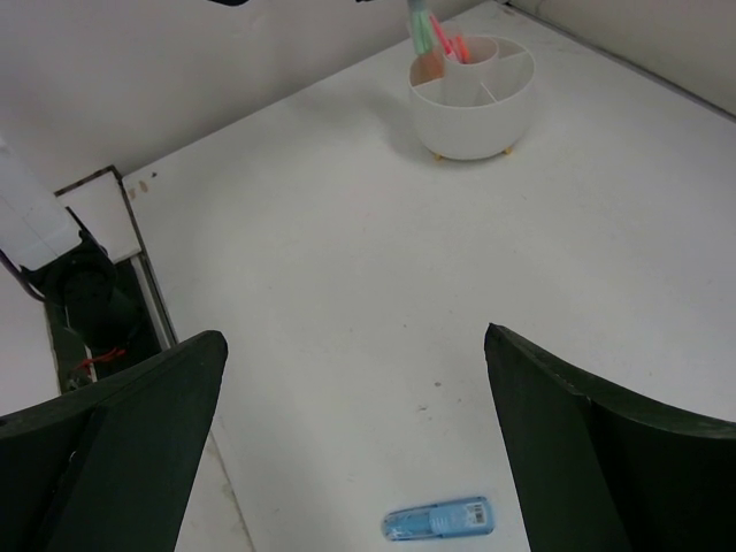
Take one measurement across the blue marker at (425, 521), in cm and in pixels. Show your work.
Physical size ≈ 8.6 cm
Edge pixels: (383, 527), (491, 514)
Size in the image = √((491 - 383)² + (527 - 514)²) = 109 px
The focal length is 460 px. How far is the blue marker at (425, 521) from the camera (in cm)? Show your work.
Distance = focal length × physical size / size in the image = 460 × 8.6 / 109 = 36.3 cm
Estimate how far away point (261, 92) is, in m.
0.731
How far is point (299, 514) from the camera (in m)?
0.381
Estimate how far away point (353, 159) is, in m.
0.619
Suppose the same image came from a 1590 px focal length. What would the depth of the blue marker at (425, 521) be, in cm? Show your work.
Distance = focal length × physical size / size in the image = 1590 × 8.6 / 109 = 125.4 cm
